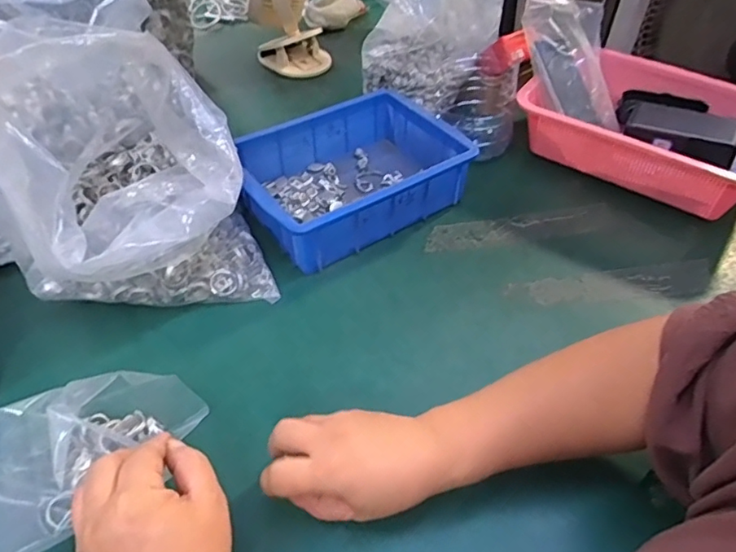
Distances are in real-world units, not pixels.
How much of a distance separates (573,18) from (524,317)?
0.424 m

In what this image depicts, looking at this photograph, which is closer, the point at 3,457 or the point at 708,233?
the point at 3,457

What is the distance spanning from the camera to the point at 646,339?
36.4cm

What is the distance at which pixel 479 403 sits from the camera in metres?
0.370

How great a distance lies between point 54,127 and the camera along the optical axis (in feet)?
1.961

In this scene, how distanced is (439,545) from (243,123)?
1.961 ft

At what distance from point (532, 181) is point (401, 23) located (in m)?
0.252

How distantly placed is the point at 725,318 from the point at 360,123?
48.9 centimetres

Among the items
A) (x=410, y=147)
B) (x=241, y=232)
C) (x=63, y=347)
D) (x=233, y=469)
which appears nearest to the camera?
(x=233, y=469)

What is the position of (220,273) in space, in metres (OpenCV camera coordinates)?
(-0.141, -0.002, 0.525)

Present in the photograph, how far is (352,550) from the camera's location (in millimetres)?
371

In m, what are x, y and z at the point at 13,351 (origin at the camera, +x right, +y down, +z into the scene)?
(-0.316, 0.067, 0.500)

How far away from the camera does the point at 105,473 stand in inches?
12.55

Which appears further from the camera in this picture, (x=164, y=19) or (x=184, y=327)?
(x=164, y=19)

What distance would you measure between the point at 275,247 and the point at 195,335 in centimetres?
12.8

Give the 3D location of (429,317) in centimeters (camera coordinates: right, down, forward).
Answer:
(6.1, 4.1, 52.3)

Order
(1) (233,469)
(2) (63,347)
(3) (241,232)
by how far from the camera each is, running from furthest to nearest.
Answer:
(3) (241,232) > (2) (63,347) > (1) (233,469)

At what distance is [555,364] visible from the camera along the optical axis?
0.383 meters

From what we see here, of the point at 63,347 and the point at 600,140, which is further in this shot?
the point at 600,140

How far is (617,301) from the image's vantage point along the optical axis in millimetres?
522

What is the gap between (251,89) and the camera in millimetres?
831

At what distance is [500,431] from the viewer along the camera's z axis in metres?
0.355

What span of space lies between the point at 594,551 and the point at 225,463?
279mm
